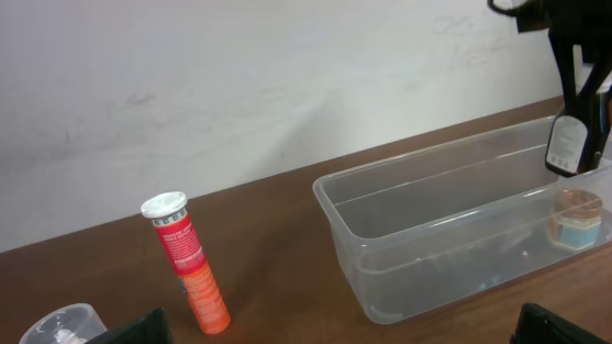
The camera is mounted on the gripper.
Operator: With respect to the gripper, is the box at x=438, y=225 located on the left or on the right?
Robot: right
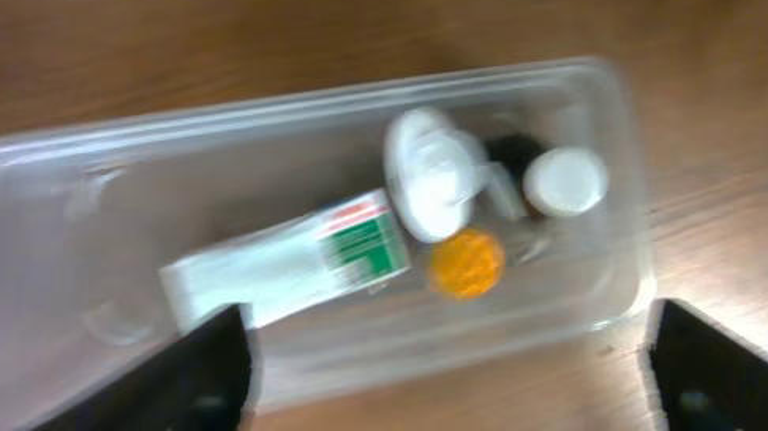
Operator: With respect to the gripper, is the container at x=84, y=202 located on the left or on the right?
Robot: left
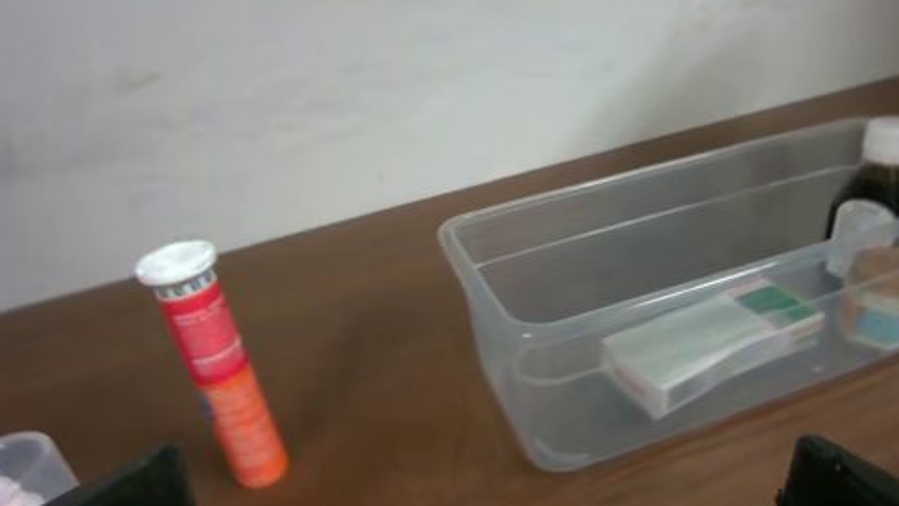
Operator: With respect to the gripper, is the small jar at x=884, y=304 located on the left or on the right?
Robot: right
